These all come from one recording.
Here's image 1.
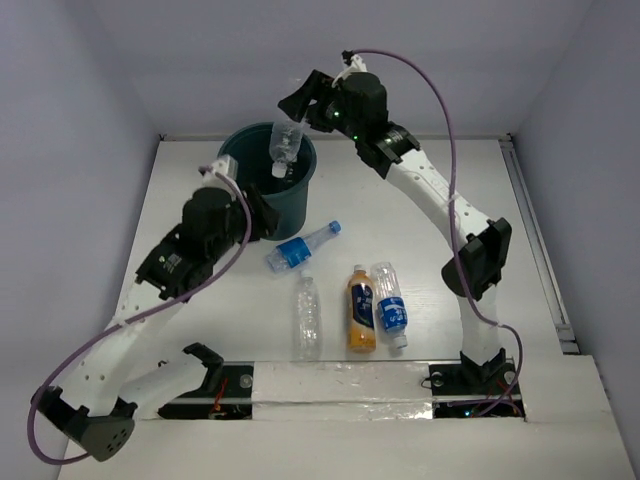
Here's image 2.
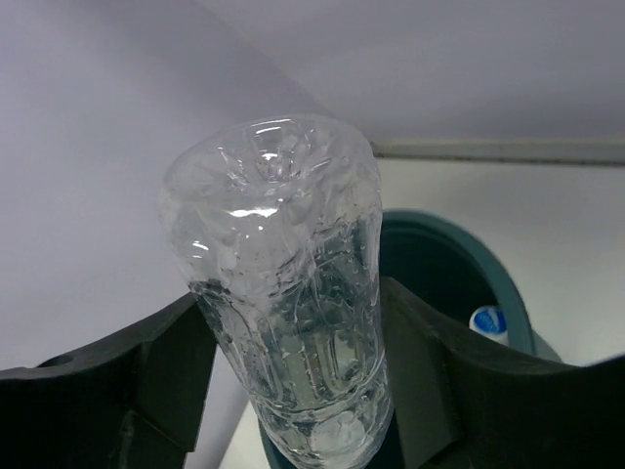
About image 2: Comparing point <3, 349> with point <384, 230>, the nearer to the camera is point <384, 230>.
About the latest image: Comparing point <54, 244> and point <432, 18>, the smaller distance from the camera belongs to point <432, 18>.
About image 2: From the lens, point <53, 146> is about 0.489 m away.
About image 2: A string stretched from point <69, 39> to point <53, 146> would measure 0.133 m.
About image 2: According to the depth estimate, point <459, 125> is 0.579 m from the camera.
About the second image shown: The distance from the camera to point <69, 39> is 0.475 m.
